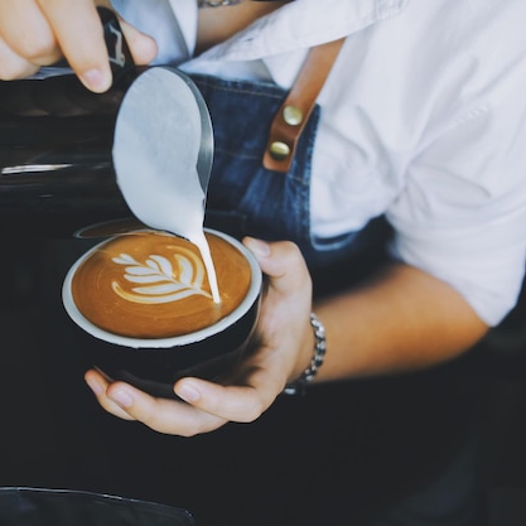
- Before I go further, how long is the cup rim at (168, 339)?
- I'd guess 9.3cm.
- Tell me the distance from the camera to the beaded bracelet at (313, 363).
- The depth is 60.4cm.
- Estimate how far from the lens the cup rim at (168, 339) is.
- It's roughly 48.5cm from the lens.
